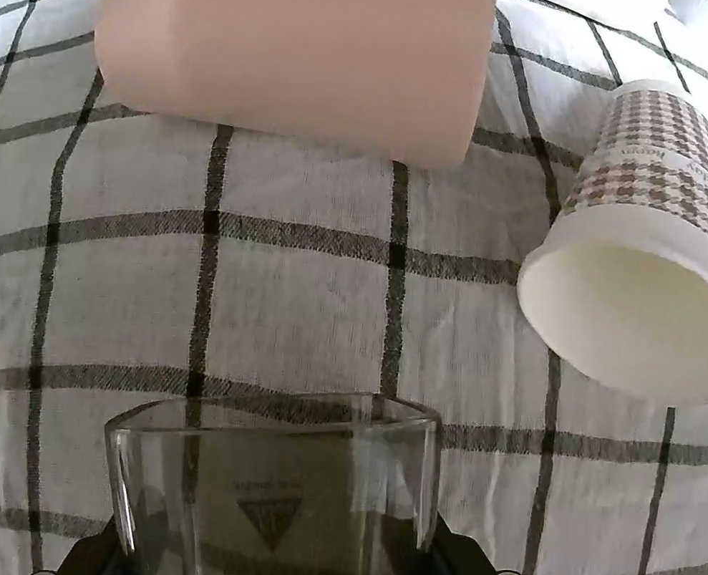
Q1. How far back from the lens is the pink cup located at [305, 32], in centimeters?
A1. About 9.1 cm.

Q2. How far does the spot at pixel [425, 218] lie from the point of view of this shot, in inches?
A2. About 5.6 in.

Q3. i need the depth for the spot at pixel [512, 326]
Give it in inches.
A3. About 5.3 in.

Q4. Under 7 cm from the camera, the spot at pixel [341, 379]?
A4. No.

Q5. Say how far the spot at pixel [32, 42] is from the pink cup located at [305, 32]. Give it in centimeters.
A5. About 17.3 cm.

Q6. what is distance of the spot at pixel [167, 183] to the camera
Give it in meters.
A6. About 0.138 m.

